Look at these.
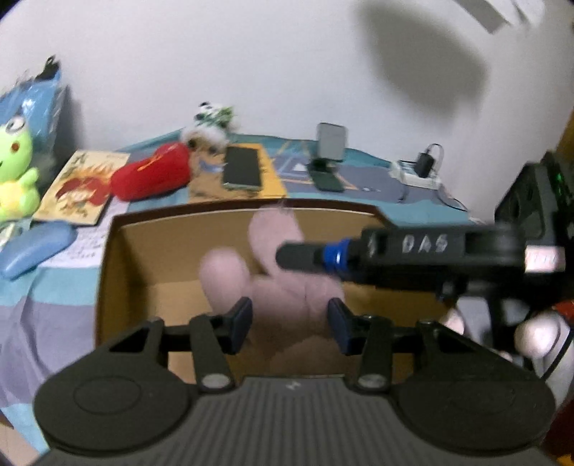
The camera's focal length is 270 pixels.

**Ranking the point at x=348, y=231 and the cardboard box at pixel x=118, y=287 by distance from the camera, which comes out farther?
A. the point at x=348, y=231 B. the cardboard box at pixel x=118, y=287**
A. the point at x=348, y=231

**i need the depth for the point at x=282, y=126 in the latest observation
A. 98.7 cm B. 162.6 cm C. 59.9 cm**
C. 59.9 cm

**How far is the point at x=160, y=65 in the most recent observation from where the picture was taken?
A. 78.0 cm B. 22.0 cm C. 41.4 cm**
C. 41.4 cm

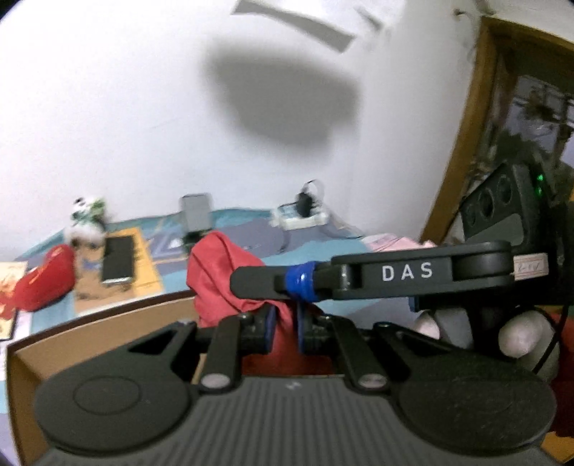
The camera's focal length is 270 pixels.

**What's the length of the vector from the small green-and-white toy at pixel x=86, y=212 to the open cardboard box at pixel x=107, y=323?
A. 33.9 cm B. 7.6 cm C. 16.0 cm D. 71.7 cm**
A. 33.9 cm

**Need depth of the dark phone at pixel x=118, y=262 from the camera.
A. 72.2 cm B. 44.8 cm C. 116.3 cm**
B. 44.8 cm

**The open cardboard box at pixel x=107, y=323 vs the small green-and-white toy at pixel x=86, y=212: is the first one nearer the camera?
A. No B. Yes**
B. Yes

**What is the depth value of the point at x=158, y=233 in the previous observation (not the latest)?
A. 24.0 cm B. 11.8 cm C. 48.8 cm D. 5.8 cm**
A. 24.0 cm

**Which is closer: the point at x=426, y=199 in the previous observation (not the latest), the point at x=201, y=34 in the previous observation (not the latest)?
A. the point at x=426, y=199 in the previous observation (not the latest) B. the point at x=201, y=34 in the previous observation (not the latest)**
B. the point at x=201, y=34 in the previous observation (not the latest)

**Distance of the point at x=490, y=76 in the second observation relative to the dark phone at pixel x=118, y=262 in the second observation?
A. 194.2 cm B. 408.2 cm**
A. 194.2 cm

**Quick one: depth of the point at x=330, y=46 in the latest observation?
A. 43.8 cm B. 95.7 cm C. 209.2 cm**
A. 43.8 cm

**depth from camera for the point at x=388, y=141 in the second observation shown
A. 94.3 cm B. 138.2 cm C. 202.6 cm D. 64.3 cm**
A. 94.3 cm

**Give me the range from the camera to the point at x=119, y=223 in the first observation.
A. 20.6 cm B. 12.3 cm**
A. 20.6 cm

